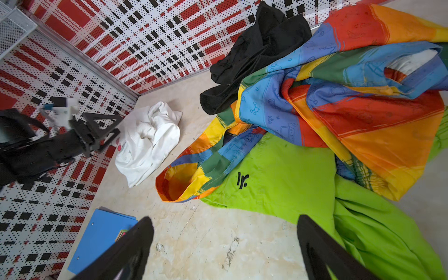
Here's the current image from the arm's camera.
### If air were blown at the rainbow patchwork cloth at (360, 82) from the photo's middle outward, which way would the rainbow patchwork cloth at (360, 82) be pushed, left or right?
right

### If the image were rotated by two quarter turns, would the rainbow patchwork cloth at (360, 82) sit on the right or left?
left

